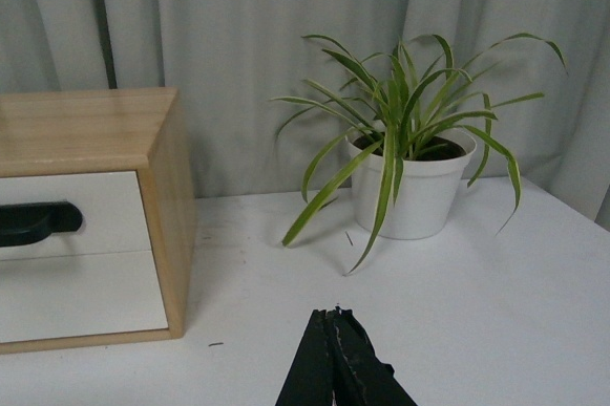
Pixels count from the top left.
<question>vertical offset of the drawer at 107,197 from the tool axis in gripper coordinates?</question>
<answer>The gripper's vertical error to the drawer at 107,197, expressed in its own frame, is 8.7 centimetres down.</answer>
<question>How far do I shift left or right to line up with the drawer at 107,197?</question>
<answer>The left-right offset of the drawer at 107,197 with respect to the end effector is 15.0 centimetres left.</answer>
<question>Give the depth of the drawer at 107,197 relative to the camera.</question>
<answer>The estimated depth of the drawer at 107,197 from the camera is 35.3 centimetres.</answer>
